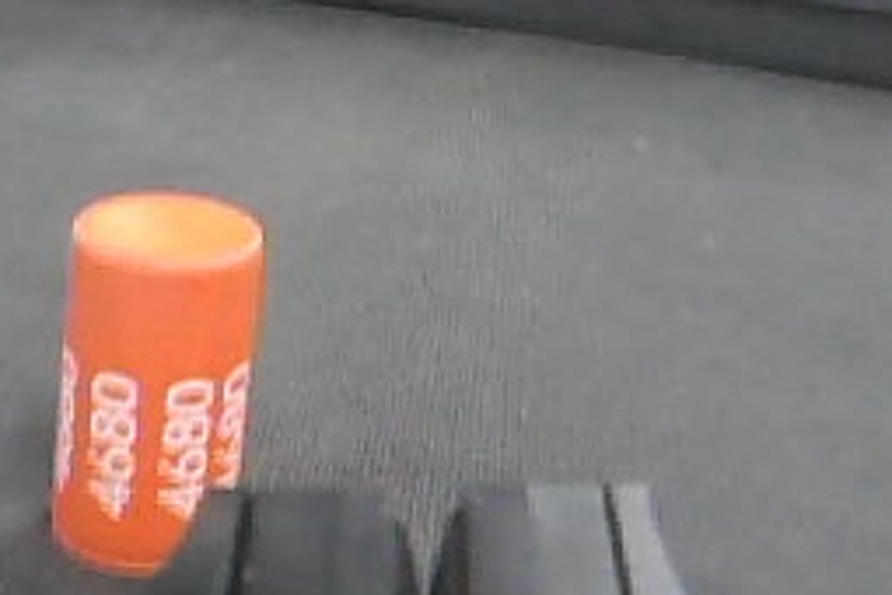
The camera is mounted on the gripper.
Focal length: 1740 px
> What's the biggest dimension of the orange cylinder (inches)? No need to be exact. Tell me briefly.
It's about 3 inches long.
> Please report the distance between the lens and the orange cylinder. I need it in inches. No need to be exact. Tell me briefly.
15 inches or so.
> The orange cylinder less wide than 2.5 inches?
yes
